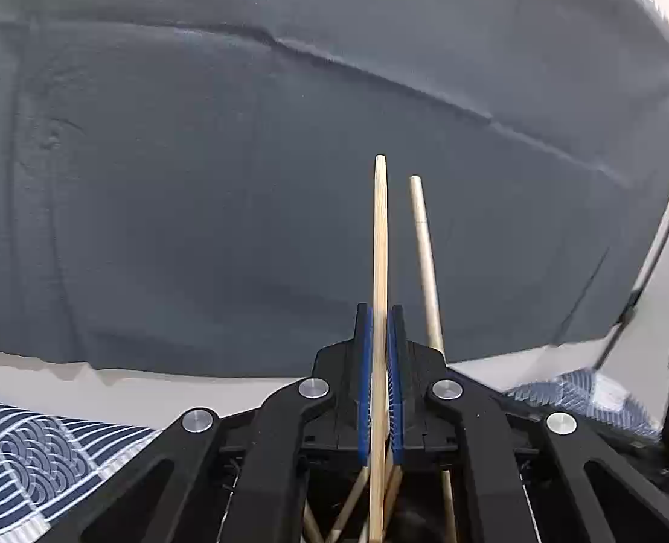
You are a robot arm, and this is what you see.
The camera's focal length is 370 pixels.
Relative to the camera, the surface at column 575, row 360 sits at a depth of 25.9 in.
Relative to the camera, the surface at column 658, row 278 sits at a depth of 24.0 in.
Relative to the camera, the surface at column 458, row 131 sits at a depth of 11.7 in.
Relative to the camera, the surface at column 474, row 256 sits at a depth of 15.2 in.
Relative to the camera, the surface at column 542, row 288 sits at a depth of 18.5 in.
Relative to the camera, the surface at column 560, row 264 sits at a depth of 18.0 in.
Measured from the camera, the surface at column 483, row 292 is 16.7 in away.
